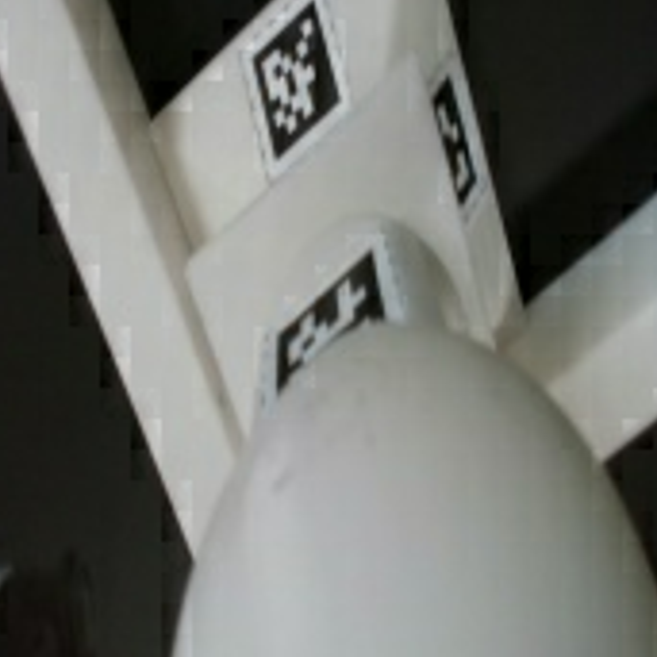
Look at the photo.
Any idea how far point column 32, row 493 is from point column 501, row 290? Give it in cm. 16.0 centimeters
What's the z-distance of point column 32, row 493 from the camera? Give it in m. 0.208 meters
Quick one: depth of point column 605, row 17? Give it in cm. 18.1 centimeters
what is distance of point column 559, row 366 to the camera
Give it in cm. 17.6 centimeters
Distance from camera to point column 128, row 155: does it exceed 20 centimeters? no
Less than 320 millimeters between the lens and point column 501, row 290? yes
